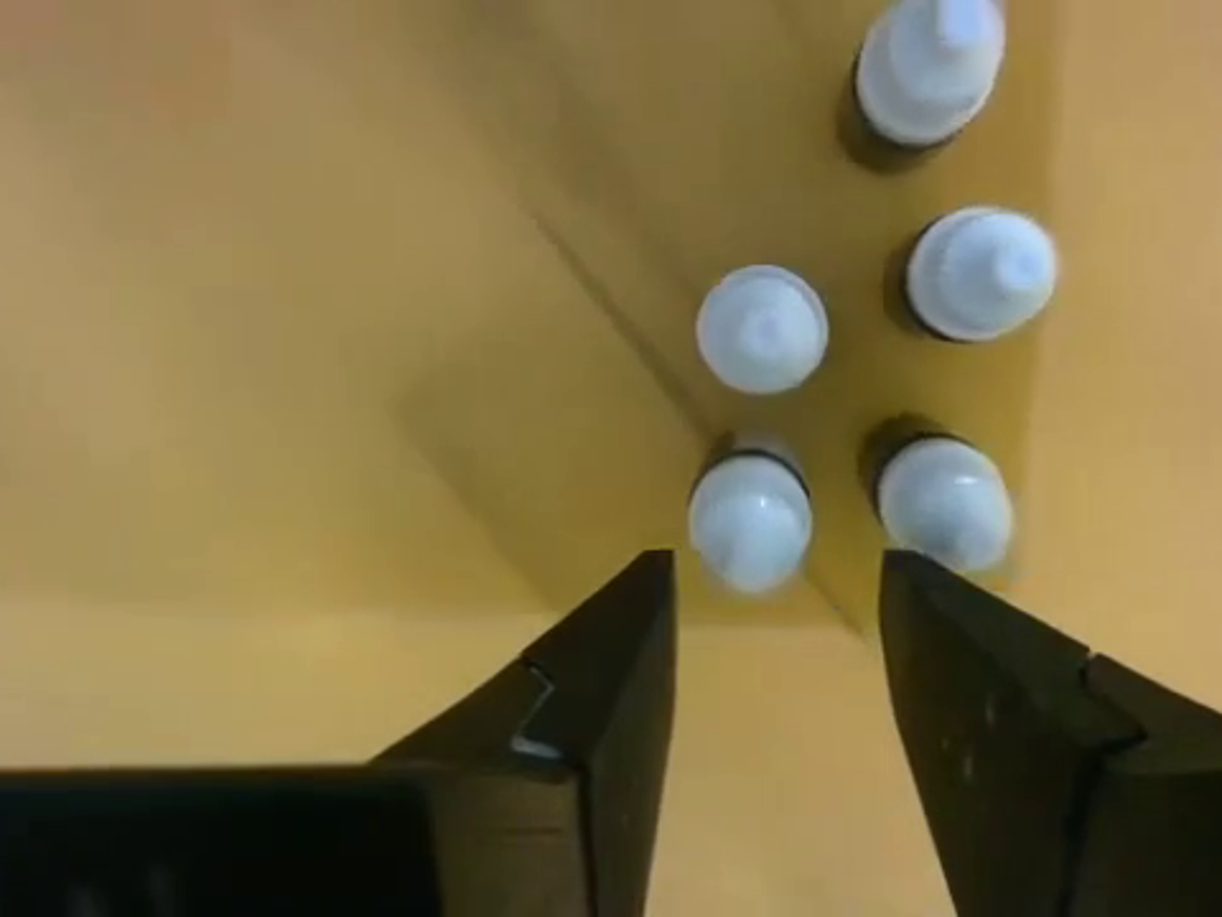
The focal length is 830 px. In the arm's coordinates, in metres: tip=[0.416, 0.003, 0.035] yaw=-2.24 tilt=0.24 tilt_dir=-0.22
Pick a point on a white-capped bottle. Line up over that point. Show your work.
White-capped bottle: at (752, 497)
Going straight down, the gripper lands at: (796, 589)
Gap right in the image ≈ -0.006 m
Gap up in the image ≈ 0.013 m
Image right, in the arm's axes = (cos(yaw), sin(yaw)) = (cos(-2.24), sin(-2.24)) = (-0.620, -0.784)
Image up, in the arm's axes = (-sin(yaw), cos(yaw)) = (0.784, -0.620)
Move = gap right × image right + gap up × image up = -0.006 × (-0.620, -0.784) + 0.013 × (0.784, -0.620) = (0.014, -0.003) m
Target = tip + move = (0.416, 0.003) + (0.014, -0.003) = (0.430, 0.000) m
Length of the move = √(0.014² + (-0.003)²) = 0.014 m
Lined up before moving (within 0.02 m)? 0.014 < 0.02, so yes
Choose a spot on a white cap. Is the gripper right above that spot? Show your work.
White cap: at (983, 266)
Going straight down, the gripper lands at: (796, 589)
Gap right in the image ≈ 0.022 m
Gap up in the image ≈ 0.043 m
Image right, in the arm's axes = (cos(yaw), sin(yaw)) = (cos(-2.24), sin(-2.24)) = (-0.620, -0.784)
Image up, in the arm's axes = (-sin(yaw), cos(yaw)) = (0.784, -0.620)
Move = gap right × image right + gap up × image up = 0.022 × (-0.620, -0.784) + 0.043 × (0.784, -0.620) = (0.020, -0.044) m
Target = tip + move = (0.416, 0.003) + (0.020, -0.044) = (0.436, -0.041) m
Length of the move = √(0.020² + (-0.044)²) = 0.048 m
Lined up (within 0.02 m)? 0.048 ≥ 0.02, so no
